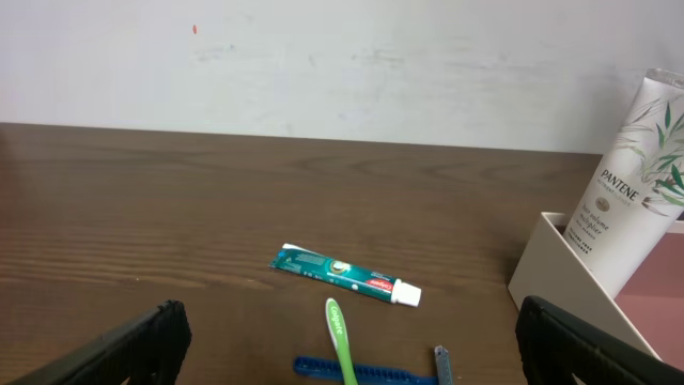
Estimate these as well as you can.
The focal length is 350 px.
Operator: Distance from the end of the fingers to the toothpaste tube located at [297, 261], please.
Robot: 24.5 centimeters
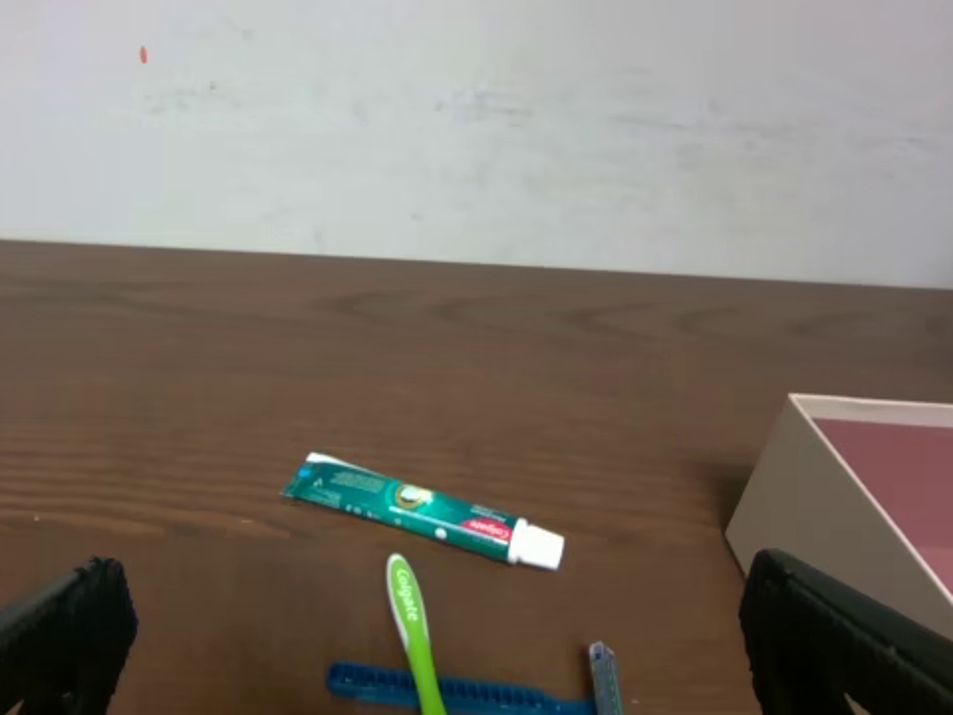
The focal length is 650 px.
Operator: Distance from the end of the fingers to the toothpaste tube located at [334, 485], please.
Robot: 24.5 centimeters
